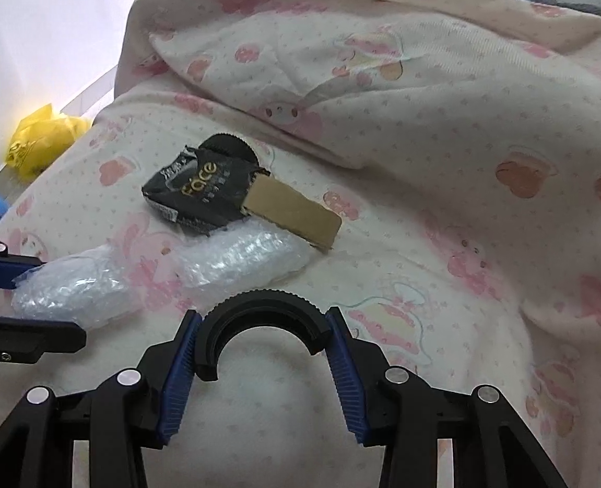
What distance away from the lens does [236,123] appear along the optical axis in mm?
252

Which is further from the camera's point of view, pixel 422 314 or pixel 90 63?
pixel 90 63

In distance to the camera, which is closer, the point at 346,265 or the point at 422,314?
the point at 422,314

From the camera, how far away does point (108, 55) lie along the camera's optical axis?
1149 mm

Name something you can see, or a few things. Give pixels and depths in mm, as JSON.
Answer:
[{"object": "black wrapper", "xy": [203, 188], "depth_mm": 188}]

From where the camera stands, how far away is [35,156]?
29.74 inches

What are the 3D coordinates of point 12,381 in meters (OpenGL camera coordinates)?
(-0.153, -0.079, -0.109)

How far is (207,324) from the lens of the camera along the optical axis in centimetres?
10.5

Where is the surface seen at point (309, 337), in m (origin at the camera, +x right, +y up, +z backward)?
(0.004, -0.033, -0.111)

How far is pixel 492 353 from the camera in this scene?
148 millimetres

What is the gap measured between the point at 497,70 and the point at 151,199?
21.5cm

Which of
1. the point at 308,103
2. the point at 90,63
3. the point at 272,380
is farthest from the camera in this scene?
the point at 90,63

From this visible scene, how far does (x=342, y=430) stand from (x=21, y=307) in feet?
0.510

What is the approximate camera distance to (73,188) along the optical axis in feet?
0.645

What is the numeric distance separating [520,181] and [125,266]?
22.9cm

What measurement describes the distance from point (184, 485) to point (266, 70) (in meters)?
0.261

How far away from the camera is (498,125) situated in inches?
5.41

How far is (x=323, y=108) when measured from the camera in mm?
198
